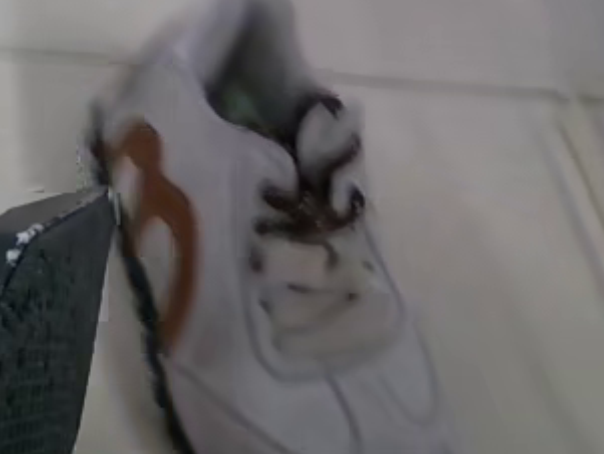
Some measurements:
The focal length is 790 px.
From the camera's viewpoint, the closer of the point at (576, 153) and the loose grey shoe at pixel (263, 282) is the loose grey shoe at pixel (263, 282).
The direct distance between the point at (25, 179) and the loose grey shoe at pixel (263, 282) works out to 3.2 in.
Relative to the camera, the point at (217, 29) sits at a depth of 8.7 in.
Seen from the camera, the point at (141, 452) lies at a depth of 8.3 in.
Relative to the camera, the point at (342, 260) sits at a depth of 8.2 in.
